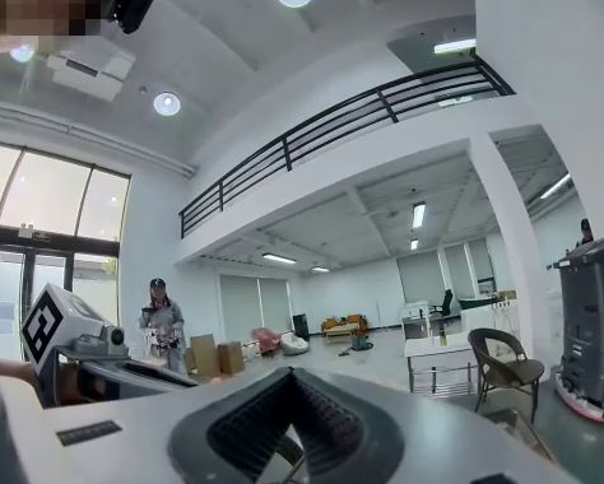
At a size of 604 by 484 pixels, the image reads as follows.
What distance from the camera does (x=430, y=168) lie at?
7.528ft

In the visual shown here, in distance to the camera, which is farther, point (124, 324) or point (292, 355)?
point (292, 355)

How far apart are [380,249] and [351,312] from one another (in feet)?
7.329

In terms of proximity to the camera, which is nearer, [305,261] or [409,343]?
[409,343]

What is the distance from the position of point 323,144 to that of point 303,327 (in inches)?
218.70

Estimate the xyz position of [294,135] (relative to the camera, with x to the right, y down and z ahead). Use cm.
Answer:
(-9.5, -159.1, 274.8)

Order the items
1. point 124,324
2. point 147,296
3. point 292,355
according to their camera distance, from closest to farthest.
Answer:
point 124,324 → point 147,296 → point 292,355

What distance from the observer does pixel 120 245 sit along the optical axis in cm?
282.3

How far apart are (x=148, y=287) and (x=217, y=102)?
13.481 feet

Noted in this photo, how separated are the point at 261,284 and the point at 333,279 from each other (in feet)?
7.720

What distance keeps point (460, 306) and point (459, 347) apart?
193.60 inches

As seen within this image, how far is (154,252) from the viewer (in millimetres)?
3318

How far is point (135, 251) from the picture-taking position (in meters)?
3.009

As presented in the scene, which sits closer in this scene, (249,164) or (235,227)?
(235,227)

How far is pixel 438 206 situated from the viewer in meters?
3.360

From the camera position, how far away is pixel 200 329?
3.591m

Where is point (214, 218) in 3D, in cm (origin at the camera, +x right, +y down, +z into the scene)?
(-144.3, -41.9, 304.7)

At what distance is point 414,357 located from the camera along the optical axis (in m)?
1.351

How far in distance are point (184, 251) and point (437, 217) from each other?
538.1cm

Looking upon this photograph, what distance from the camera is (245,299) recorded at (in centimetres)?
509.5

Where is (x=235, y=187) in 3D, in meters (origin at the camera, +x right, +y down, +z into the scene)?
(-1.119, -0.937, 3.152)

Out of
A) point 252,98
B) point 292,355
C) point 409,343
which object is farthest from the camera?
point 292,355

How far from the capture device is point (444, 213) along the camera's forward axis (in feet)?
11.945
